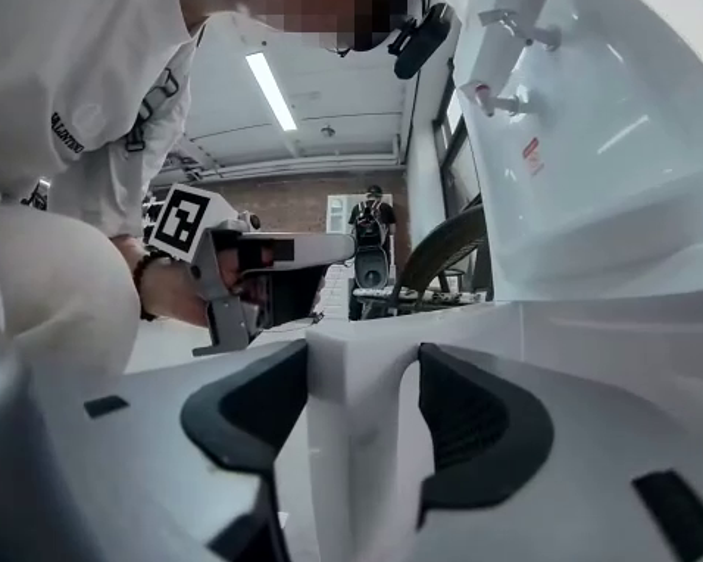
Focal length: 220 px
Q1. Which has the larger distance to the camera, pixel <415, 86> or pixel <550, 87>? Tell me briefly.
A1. Pixel <415, 86>, by depth.

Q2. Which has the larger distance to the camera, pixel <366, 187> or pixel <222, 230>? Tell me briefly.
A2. Pixel <366, 187>, by depth.

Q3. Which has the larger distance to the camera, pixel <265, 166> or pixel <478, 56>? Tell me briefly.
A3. Pixel <265, 166>, by depth.

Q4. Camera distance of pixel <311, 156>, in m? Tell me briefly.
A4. Approximately 3.39 m.

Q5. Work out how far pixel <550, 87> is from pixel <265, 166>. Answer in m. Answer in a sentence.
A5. They're about 3.87 m apart.

